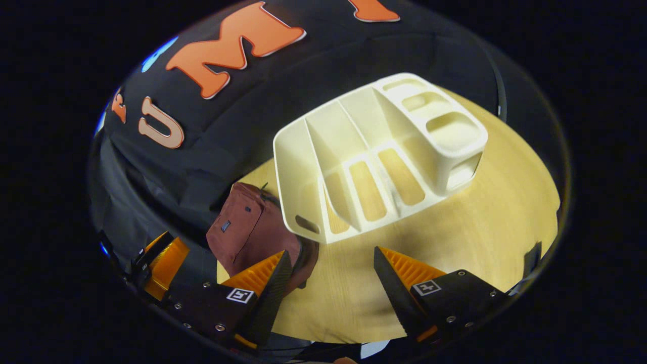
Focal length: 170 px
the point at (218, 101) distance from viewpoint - 33cm
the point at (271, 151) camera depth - 59cm
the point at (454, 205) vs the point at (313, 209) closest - The point at (454, 205)
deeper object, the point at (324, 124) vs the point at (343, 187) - The point at (343, 187)
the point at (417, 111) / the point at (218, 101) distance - 49cm
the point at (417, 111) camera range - 20cm
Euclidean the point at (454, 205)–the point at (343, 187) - 24cm
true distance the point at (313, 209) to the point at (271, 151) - 36cm
